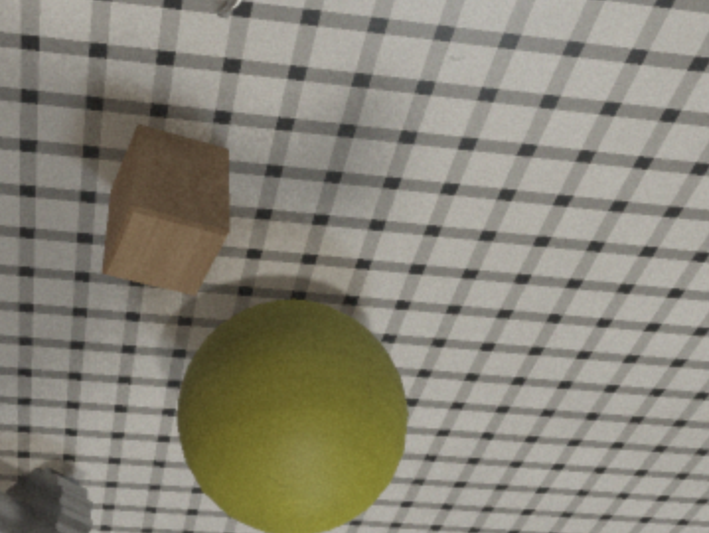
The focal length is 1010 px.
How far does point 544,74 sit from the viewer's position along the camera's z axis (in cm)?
25.6

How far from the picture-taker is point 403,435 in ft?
0.939

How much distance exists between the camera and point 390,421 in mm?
277

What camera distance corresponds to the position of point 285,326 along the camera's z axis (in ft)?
0.906

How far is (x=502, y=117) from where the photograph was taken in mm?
265

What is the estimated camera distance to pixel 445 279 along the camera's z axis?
31.0cm
